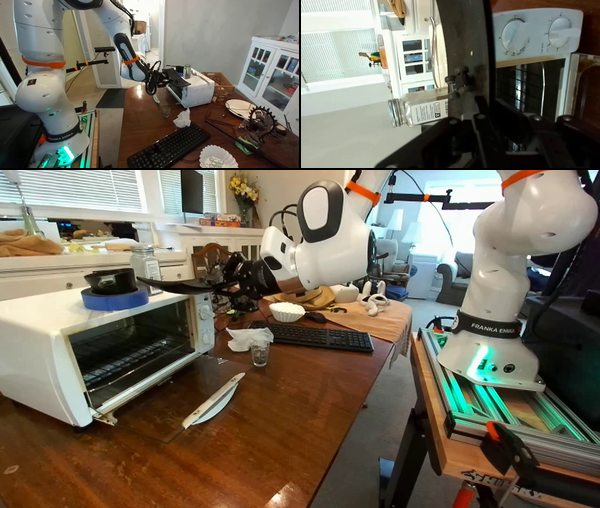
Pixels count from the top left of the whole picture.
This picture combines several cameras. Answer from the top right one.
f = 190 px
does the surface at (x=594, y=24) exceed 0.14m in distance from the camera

Yes

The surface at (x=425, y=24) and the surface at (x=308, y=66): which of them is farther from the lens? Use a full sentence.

Out of the surface at (x=425, y=24) and the surface at (x=308, y=66), the one further from the camera is the surface at (x=308, y=66).

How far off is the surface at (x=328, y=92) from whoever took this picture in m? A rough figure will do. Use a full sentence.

Relative to the camera, the surface at (x=328, y=92) sits at a depth of 2.3m.

